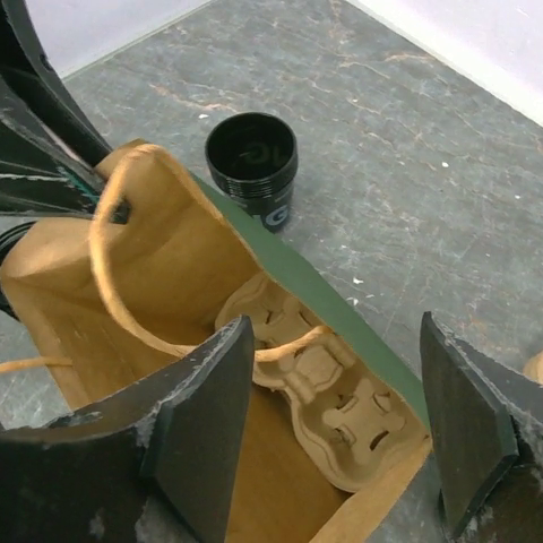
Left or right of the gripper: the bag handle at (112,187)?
Left, that's it.
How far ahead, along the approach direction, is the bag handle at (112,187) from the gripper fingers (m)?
Estimated 0.11 m.
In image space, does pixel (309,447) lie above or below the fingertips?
In the image, pixel (309,447) is below the fingertips.
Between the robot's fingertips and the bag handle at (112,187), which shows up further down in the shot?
In the shot, the robot's fingertips appear further down.
